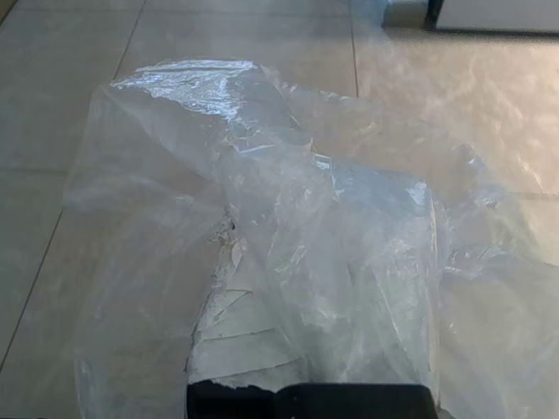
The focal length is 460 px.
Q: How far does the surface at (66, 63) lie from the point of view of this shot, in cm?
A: 116.2 cm
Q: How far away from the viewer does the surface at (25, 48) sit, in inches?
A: 47.0 in
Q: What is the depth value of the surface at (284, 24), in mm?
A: 1276 mm
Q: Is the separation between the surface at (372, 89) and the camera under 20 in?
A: nope
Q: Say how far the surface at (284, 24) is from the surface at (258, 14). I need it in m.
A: 0.090 m
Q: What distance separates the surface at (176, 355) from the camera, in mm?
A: 739 mm
